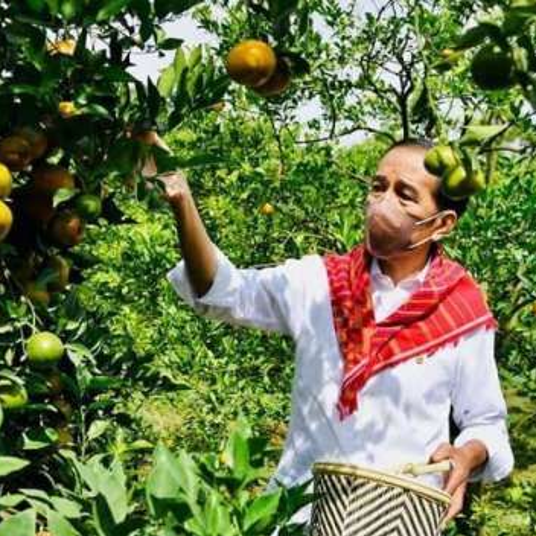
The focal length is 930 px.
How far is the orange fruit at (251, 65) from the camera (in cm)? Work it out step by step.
Edge pixels: (225, 63), (277, 63)
Physical span ≈ 9.2 cm
Span in the image = 277 - 225 = 52 px
Distance from the camera = focal length × physical span / span in the image = 930 × 9.2 / 52 = 164.5 cm
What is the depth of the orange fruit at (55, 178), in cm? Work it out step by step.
Edge pixels: (32, 178), (74, 178)
Physical span ≈ 6.8 cm
Span in the image = 74 - 32 = 42 px
Distance from the camera = focal length × physical span / span in the image = 930 × 6.8 / 42 = 150.6 cm
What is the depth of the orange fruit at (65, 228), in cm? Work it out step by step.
Edge pixels: (67, 210), (67, 247)
Physical span ≈ 6.0 cm
Span in the image = 247 - 210 = 37 px
Distance from the camera = focal length × physical span / span in the image = 930 × 6.0 / 37 = 150.8 cm
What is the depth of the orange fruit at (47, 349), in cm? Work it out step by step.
Edge pixels: (24, 347), (64, 347)
Physical span ≈ 6.1 cm
Span in the image = 64 - 24 = 40 px
Distance from the camera = focal length × physical span / span in the image = 930 × 6.1 / 40 = 141.8 cm
